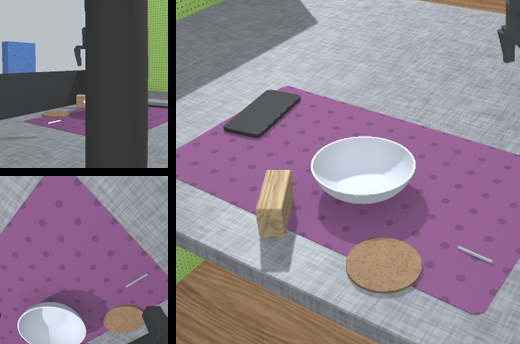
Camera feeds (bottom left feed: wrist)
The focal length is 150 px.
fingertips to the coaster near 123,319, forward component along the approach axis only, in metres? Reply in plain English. The approach depth from the fingertips to the coaster near 123,319 is about 0.127 metres.
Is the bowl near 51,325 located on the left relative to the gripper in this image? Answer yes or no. Yes
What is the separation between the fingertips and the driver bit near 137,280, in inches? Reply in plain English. Right now, the driver bit near 137,280 is 8.8 inches from the gripper tips.
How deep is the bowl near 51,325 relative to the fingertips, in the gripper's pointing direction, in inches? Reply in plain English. Ignoring sideways offset, the bowl near 51,325 is ahead of the fingertips along the approach axis by 5.1 inches.
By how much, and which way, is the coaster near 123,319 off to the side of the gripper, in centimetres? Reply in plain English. The sideways correction needed to align the end effector with the coaster near 123,319 is 13.0 centimetres to the right.
